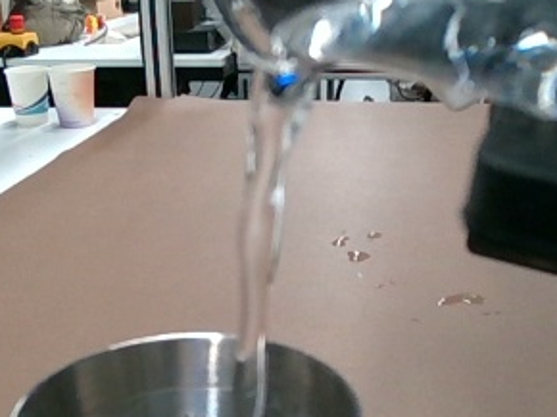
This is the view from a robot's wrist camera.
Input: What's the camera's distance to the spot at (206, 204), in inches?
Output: I'd say 29.3 inches.
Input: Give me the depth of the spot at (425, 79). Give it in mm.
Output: Close to 133 millimeters.
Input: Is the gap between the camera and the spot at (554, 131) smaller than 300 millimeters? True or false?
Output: True.
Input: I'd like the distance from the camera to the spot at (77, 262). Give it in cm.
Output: It's about 61.6 centimeters away.
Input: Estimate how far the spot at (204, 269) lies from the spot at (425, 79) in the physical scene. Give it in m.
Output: Around 0.475 meters, point to point.
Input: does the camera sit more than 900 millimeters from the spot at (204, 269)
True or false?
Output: False.
